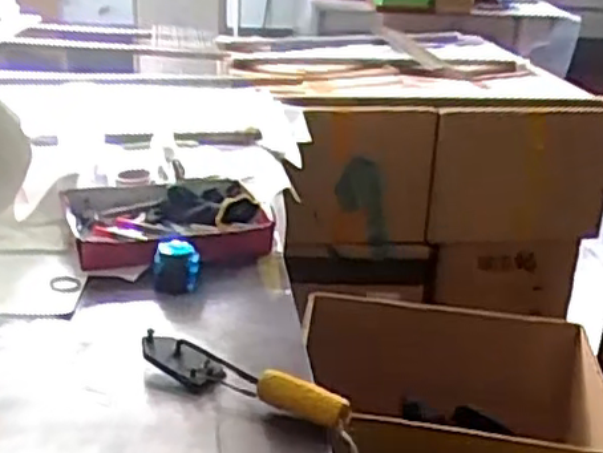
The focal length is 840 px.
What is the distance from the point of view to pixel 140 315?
3.654 ft

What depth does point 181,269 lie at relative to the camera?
3.962 feet

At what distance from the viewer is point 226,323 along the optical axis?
110.3 centimetres

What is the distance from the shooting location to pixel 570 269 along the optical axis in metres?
2.75

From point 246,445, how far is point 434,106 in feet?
5.19

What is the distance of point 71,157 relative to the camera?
167.9 centimetres

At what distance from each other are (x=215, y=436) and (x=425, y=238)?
162.9 cm

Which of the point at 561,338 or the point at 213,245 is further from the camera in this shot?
the point at 561,338

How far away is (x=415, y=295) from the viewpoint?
2.33 m

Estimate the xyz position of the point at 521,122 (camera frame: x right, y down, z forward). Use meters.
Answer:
(0.596, -0.281, 2.315)

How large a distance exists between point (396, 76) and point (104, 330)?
69.36 inches

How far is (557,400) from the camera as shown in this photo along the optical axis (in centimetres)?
183.3

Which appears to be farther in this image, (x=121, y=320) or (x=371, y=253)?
(x=371, y=253)

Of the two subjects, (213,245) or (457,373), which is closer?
(213,245)

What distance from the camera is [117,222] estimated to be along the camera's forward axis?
4.544 ft

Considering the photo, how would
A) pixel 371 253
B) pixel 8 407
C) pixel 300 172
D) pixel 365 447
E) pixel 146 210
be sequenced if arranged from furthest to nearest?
pixel 371 253 > pixel 300 172 > pixel 146 210 > pixel 365 447 > pixel 8 407

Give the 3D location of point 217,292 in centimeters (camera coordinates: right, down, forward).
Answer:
(-12.0, 9.5, 119.5)

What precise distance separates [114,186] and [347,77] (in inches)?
47.06

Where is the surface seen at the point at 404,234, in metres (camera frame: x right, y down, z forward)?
(0.288, 0.023, 2.371)

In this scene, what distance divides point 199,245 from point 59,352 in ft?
1.05

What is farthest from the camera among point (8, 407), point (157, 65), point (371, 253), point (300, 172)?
point (157, 65)

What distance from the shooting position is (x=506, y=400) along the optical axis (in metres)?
1.83

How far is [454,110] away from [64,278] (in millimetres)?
1374
